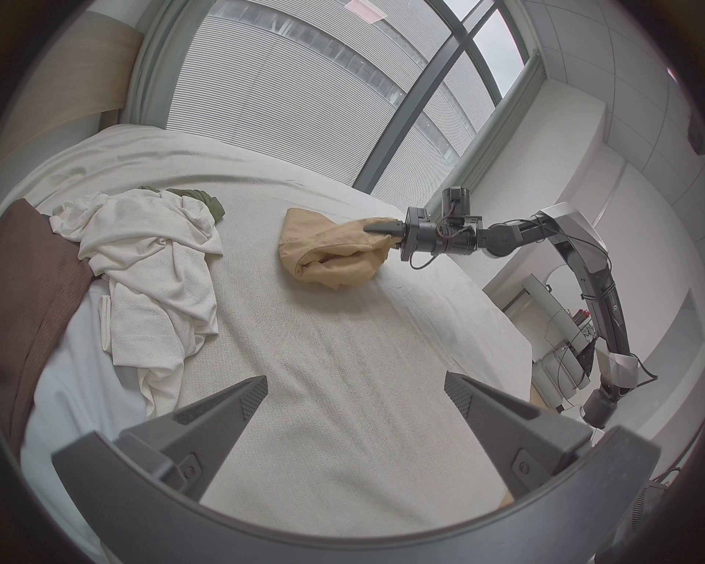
Input: Which of the spot at <192, 253> and the spot at <403, 326> is the camera farther from?
Output: spot at <403, 326>
Input: Give me the depth of the spot at <194, 249>. [cm] No need to be exact. Number only.
Output: 18
Input: Depth estimate for the spot at <192, 356>, please. [cm] No need to be exact. Number only.
Output: 13
Input: For this image, is the spot at <450, 213> less than 50 centimetres away from the camera?
Output: Yes.
Input: Which is closer to the camera if you compare the spot at <269, 282> and the spot at <221, 355>?
Output: spot at <221, 355>
